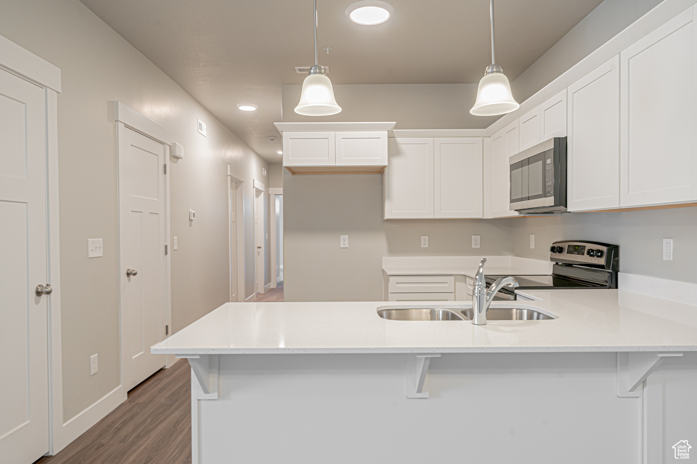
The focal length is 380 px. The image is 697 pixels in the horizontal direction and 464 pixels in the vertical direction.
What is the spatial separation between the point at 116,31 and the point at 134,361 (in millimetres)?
2493

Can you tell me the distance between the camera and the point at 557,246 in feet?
9.19

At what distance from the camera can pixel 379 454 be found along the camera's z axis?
1.48 metres

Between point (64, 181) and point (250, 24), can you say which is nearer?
point (64, 181)

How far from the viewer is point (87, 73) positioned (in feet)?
8.11

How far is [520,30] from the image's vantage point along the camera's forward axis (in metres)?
2.76

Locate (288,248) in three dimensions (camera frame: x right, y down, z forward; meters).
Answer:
(-0.59, 0.16, 3.73)

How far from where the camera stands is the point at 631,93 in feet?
5.78

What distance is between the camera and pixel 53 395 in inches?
84.0

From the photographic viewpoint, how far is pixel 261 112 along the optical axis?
4727 mm

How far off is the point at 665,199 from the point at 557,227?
4.59 feet

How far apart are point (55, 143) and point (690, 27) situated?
3066 millimetres

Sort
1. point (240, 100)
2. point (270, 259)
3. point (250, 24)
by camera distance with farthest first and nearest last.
1. point (270, 259)
2. point (240, 100)
3. point (250, 24)

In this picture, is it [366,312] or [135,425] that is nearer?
[366,312]

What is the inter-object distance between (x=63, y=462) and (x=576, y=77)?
11.5 ft

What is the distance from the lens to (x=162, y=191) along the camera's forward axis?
11.4ft

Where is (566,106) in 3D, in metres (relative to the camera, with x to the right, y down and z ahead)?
(1.28, -0.73, 2.24)

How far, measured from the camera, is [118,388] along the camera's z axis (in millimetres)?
2779

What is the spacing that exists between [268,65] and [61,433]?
3001 millimetres

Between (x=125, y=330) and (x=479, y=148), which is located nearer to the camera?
(x=125, y=330)

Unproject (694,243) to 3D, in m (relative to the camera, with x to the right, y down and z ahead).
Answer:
(1.63, 0.05, 1.80)

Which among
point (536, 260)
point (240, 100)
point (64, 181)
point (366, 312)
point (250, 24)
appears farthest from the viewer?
point (240, 100)

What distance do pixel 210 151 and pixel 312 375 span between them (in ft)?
13.0
